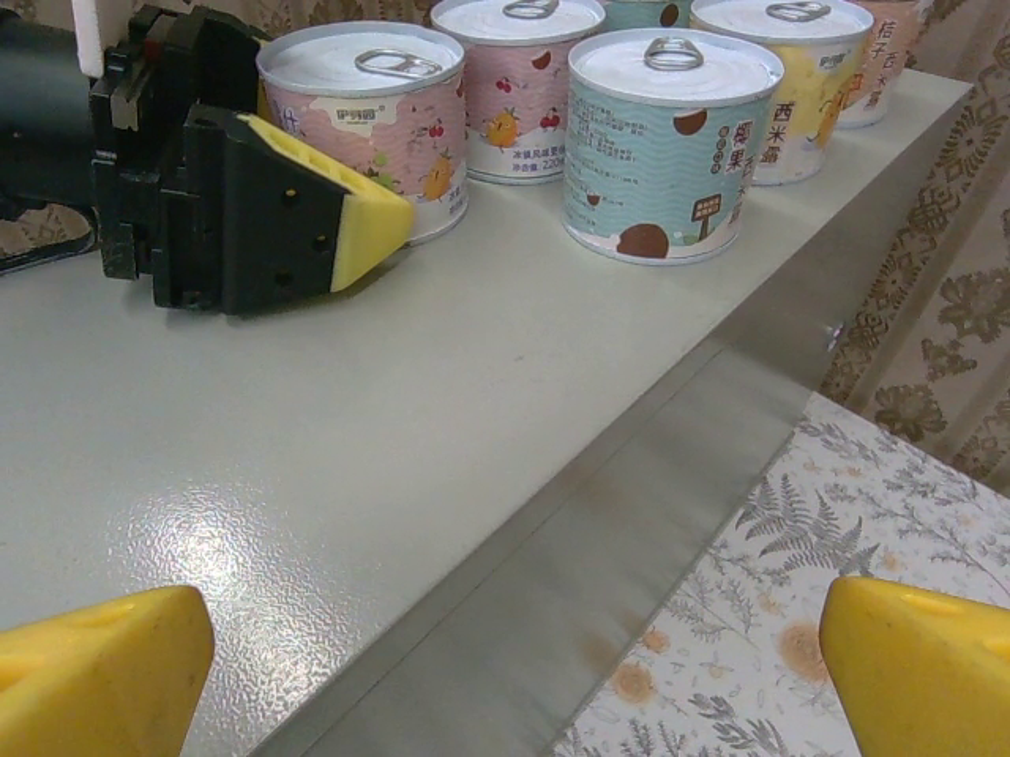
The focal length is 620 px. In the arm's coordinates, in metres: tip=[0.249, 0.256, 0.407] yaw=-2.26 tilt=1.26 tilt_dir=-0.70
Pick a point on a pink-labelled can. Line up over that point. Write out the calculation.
Pink-labelled can: at (363, 119)
Going straight down, the gripper lands at: (515, 714)
Gap right in the picture ≈ -0.047 m
Gap up in the picture ≈ 0.164 m
Picture right, in the arm's axes = (cos(yaw), sin(yaw)) = (cos(-2.26), sin(-2.26)) = (-0.636, -0.772)
Picture up, in the arm's axes = (-sin(yaw), cos(yaw)) = (0.772, -0.636)
Move = gap right × picture right + gap up × picture up = -0.047 × (-0.636, -0.772) + 0.164 × (0.772, -0.636) = (0.157, -0.068) m
Target = tip + move = (0.249, 0.256) + (0.157, -0.068) = (0.406, 0.188) m
Length of the move = √(0.157² + (-0.068)²) = 0.171 m
Already lined up (within 0.02 m)? 0.171 ≥ 0.02, so no
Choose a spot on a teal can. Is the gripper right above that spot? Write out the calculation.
Teal can: at (669, 144)
Going straight down, the gripper lands at: (515, 714)
Gap right in the picture ≈ 0.054 m
Gap up in the picture ≈ 0.156 m
Picture right, in the arm's axes = (cos(yaw), sin(yaw)) = (cos(-2.26), sin(-2.26)) = (-0.636, -0.772)
Picture up, in the arm's axes = (-sin(yaw), cos(yaw)) = (0.772, -0.636)
Move = gap right × picture right + gap up × picture up = 0.054 × (-0.636, -0.772) + 0.156 × (0.772, -0.636) = (0.086, -0.141) m
Target = tip + move = (0.249, 0.256) + (0.086, -0.141) = (0.335, 0.115) m
Length of the move = √(0.086² + (-0.141)²) = 0.165 m
Lined up (within 0.02 m)? 0.165 ≥ 0.02, so no
